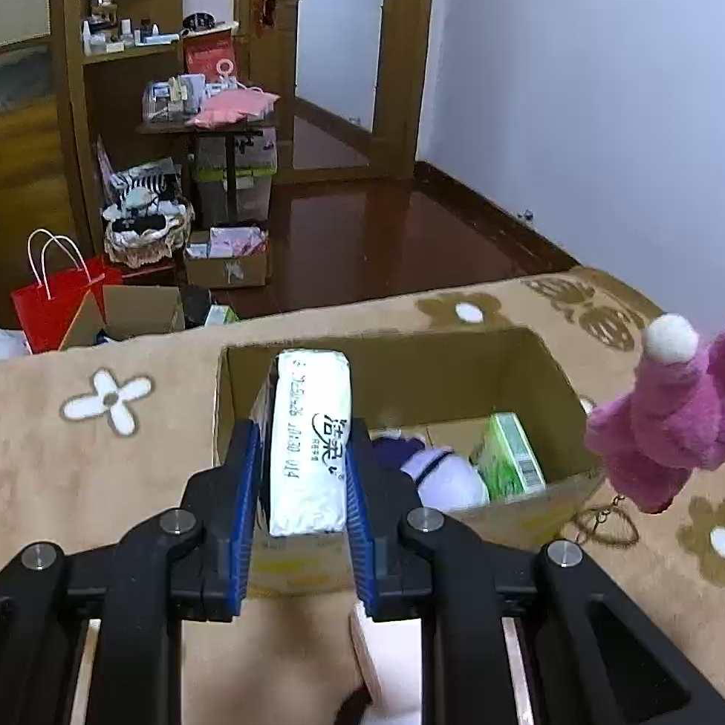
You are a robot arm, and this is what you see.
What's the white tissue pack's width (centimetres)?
1.9 centimeters.
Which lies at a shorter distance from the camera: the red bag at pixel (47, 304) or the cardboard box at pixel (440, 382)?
The cardboard box.
